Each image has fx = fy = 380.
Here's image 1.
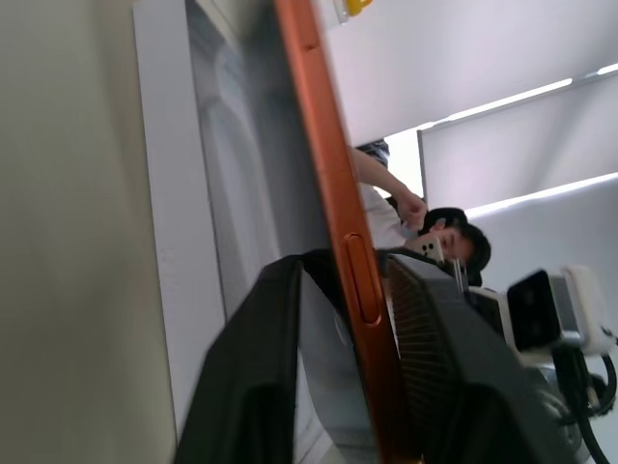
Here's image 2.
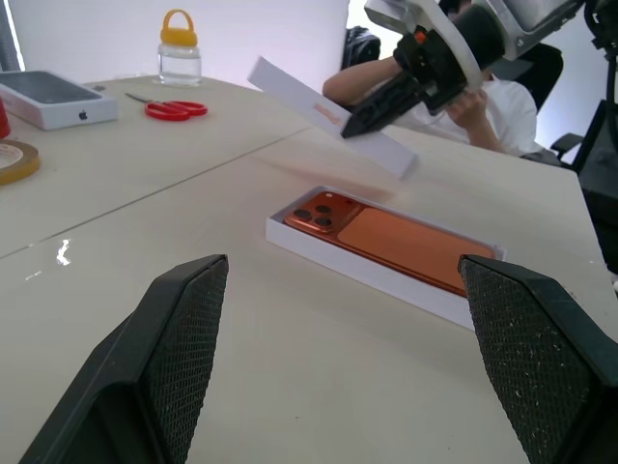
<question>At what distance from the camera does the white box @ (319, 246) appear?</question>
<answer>The camera is 11 inches from the white box @ (319, 246).</answer>
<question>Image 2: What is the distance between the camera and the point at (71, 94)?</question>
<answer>It's about 20 inches away.</answer>
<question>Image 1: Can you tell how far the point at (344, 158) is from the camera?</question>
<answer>4 inches, roughly.</answer>
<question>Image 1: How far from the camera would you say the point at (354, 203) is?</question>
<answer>Maybe 4 inches.</answer>
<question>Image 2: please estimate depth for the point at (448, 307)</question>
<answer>The camera is 10 inches from the point at (448, 307).</answer>
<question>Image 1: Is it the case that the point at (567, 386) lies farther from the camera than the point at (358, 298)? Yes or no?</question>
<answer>yes</answer>
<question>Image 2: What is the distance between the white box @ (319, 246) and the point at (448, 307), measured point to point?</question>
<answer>approx 4 inches</answer>
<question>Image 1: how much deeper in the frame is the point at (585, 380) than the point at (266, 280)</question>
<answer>6 inches, approximately.</answer>
